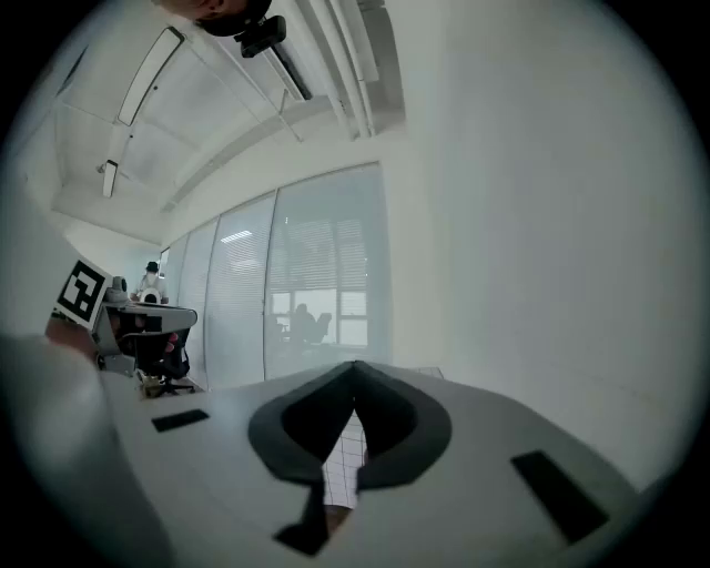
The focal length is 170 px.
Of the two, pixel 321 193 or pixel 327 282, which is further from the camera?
pixel 321 193

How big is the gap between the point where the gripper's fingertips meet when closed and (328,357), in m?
1.133

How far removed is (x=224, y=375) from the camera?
1.373 meters

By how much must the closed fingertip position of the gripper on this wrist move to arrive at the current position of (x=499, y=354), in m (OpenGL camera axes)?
(0.338, -0.117, -0.186)

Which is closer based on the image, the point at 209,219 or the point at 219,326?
the point at 219,326

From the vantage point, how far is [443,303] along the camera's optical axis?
909 mm

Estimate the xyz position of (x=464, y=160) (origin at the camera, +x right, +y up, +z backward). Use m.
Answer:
(0.317, 0.349, -0.372)

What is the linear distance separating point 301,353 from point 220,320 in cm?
110.2

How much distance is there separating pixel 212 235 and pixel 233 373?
1.730 metres

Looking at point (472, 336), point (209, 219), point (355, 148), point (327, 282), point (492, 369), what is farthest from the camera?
point (209, 219)

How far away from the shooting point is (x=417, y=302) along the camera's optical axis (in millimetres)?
999

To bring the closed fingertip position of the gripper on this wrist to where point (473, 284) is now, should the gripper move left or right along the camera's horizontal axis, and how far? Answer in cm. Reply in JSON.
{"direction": "right", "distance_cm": 38.0}

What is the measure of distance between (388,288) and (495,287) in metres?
0.756

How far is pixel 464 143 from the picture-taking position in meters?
0.342

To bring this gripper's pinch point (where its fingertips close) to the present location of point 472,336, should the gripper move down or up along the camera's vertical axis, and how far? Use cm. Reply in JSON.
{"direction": "down", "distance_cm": 13.3}

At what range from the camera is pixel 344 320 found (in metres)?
1.122

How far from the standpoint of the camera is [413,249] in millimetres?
1057

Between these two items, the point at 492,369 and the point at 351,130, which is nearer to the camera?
the point at 492,369

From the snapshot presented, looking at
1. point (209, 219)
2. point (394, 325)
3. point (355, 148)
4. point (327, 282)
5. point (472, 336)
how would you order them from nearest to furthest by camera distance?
point (472, 336), point (394, 325), point (327, 282), point (355, 148), point (209, 219)

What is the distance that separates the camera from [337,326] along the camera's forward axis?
1.128 meters

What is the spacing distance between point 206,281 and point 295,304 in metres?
1.442

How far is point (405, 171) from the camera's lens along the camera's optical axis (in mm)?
1166

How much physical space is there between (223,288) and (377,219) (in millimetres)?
1721

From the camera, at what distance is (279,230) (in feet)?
4.671

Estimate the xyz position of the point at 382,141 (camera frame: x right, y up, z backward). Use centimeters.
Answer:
(25.1, 129.1, -127.9)

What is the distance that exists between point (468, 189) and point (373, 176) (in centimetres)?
105.0

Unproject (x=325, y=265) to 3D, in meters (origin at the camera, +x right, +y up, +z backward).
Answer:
(-0.220, 0.109, -1.227)
